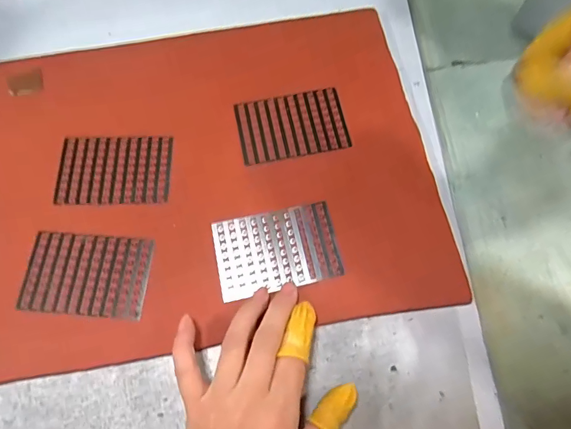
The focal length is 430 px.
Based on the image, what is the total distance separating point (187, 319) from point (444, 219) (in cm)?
19.4

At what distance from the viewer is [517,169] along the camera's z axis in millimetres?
336

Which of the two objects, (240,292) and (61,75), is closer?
(240,292)

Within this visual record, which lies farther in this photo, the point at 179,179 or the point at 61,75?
the point at 61,75

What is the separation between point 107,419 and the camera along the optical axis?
272 mm

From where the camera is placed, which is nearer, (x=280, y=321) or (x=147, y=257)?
(x=280, y=321)

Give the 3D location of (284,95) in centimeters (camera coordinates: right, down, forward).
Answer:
(-0.1, -9.7, 34.7)

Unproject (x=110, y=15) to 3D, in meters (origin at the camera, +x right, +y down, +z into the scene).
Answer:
(-0.160, -0.182, 0.390)

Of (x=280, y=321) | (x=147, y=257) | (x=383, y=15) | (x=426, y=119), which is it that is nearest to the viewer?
(x=280, y=321)

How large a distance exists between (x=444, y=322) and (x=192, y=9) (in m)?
0.346

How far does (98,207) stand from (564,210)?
350 mm

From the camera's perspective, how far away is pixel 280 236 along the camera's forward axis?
0.307 metres

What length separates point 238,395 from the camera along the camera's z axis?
23.8cm

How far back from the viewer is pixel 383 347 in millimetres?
287

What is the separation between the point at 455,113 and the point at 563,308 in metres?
0.169

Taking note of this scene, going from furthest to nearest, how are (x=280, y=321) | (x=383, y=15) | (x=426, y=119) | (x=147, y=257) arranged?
(x=383, y=15) → (x=426, y=119) → (x=147, y=257) → (x=280, y=321)

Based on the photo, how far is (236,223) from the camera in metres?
0.310

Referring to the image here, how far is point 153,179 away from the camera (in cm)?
32.1

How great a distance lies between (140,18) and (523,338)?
16.23 inches

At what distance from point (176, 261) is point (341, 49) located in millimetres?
223

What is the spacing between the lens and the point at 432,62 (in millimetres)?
376

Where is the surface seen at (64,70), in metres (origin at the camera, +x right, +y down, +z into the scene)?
(-0.186, -0.121, 0.359)

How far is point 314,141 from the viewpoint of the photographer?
1.090ft
